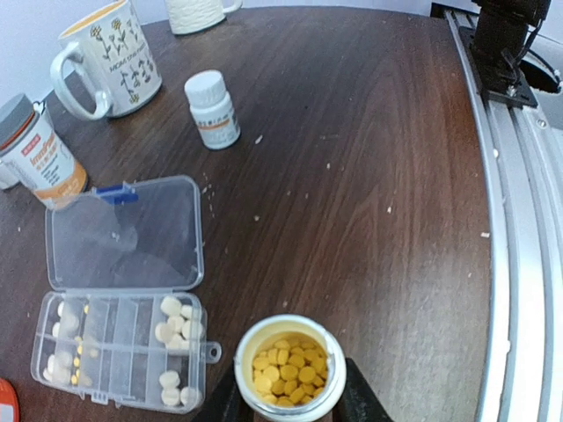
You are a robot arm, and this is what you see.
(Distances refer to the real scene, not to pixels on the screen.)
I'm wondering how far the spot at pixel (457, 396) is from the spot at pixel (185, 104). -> The actual distance between the spot at pixel (185, 104) and the spot at pixel (457, 396) is close to 33.6 cm.
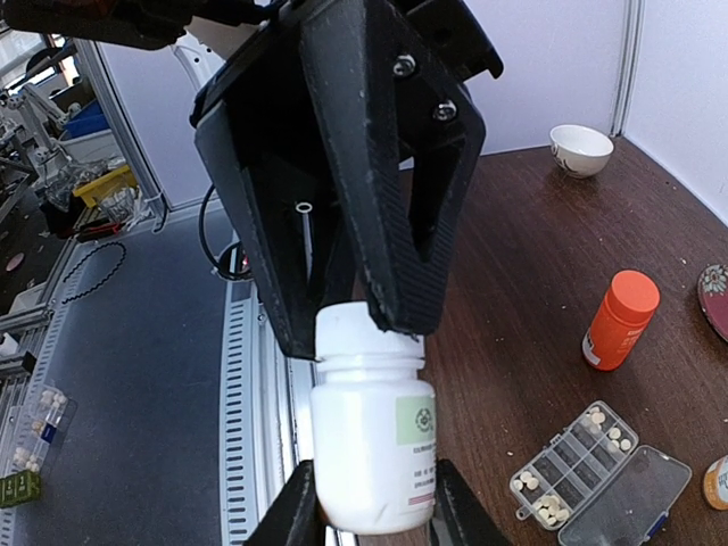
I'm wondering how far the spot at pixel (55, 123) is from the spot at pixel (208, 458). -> The actual distance between the spot at pixel (208, 458) and the spot at pixel (55, 123) is close to 113.4 cm.
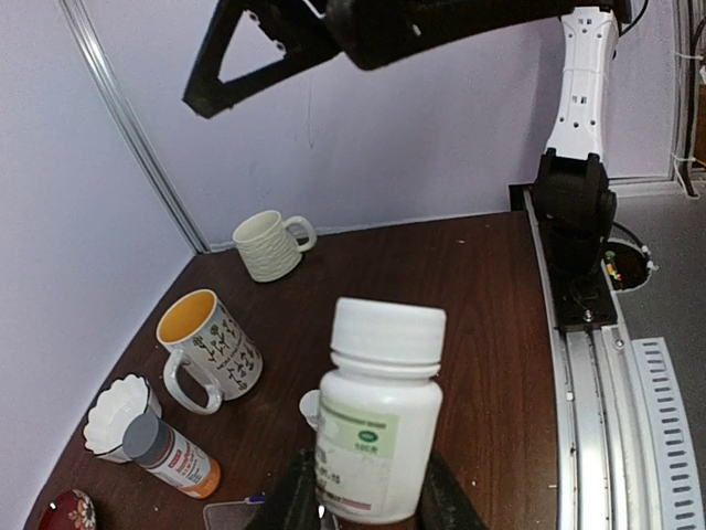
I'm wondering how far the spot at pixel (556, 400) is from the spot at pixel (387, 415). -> The actual distance between the spot at pixel (387, 415) and the spot at pixel (556, 400) is close to 30.5 cm.
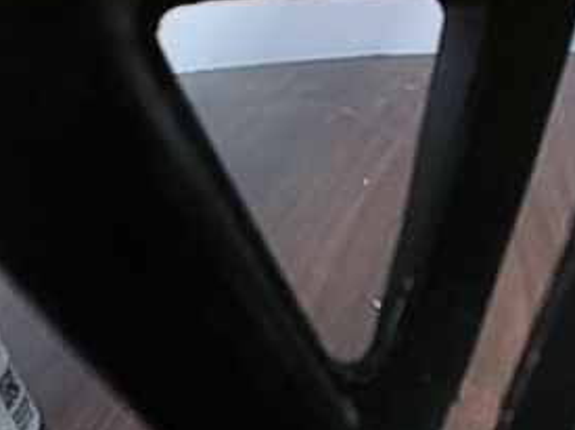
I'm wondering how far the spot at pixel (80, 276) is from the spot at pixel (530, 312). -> The actual distance between the spot at pixel (530, 312) and the spot at pixel (80, 276) is close to 17.7 cm.
